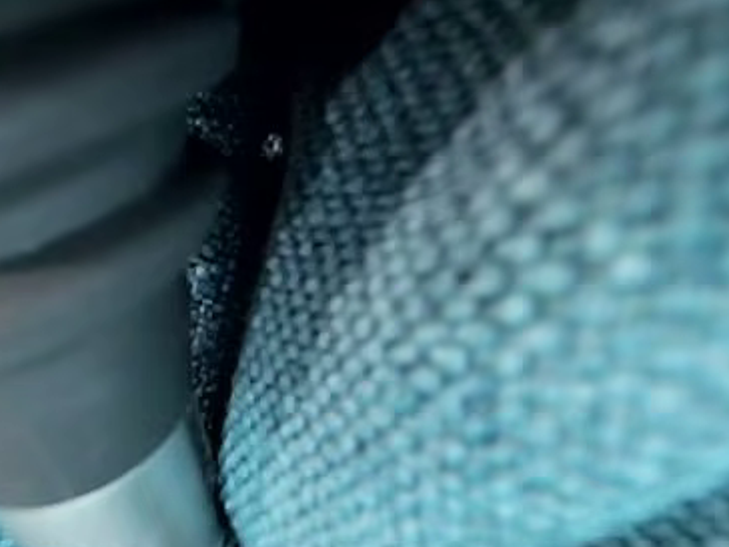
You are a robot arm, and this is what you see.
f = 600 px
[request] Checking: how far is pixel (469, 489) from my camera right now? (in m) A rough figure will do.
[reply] Roughly 0.06 m
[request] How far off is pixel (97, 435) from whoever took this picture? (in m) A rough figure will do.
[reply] Roughly 0.06 m
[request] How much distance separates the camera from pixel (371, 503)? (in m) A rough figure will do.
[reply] Roughly 0.07 m
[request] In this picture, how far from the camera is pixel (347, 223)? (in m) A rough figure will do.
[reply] Roughly 0.07 m
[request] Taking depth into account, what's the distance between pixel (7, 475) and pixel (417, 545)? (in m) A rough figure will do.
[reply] Roughly 0.05 m
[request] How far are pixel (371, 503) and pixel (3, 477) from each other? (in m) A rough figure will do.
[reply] Roughly 0.04 m
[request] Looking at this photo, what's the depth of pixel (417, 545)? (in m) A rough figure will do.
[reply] Roughly 0.06 m
